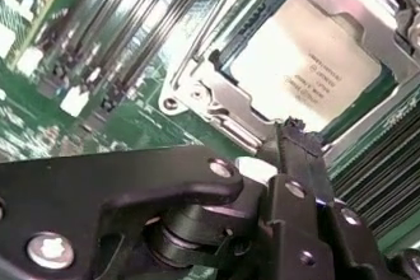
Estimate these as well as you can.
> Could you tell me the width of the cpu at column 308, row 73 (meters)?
0.043 meters
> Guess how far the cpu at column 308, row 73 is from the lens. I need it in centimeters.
18.1 centimeters
